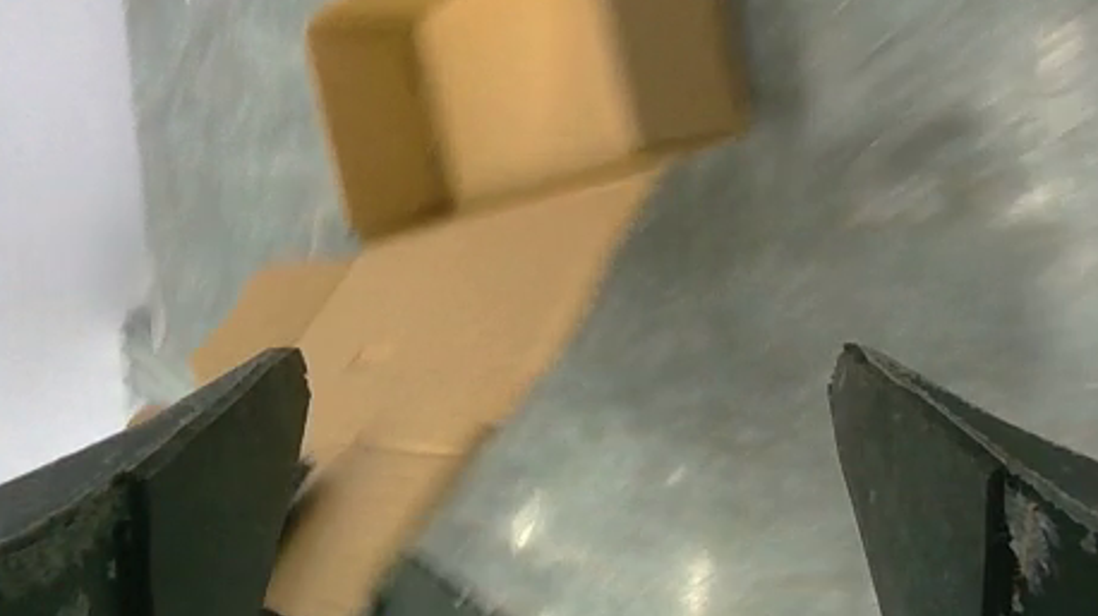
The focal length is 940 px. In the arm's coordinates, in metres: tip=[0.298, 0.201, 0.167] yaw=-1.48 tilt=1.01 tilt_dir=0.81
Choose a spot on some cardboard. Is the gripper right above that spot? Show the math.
Cardboard: pixel (516, 70)
Going straight down, the gripper lands at: (979, 241)
Gap right in the picture ≈ -0.189 m
Gap up in the picture ≈ 0.046 m
Picture right, in the arm's axes = (cos(yaw), sin(yaw)) = (cos(-1.48), sin(-1.48)) = (0.091, -0.996)
Picture up, in the arm's axes = (-sin(yaw), cos(yaw)) = (0.996, 0.091)
Move = gap right × picture right + gap up × picture up = -0.189 × (0.091, -0.996) + 0.046 × (0.996, 0.091) = (0.029, 0.192) m
New position = tip + move = (0.298, 0.201) + (0.029, 0.192) = (0.327, 0.393) m
Distance to move = √(0.029² + 0.192²) = 0.194 m
Lined up (within 0.02 m)? 0.194 ≥ 0.02, so no
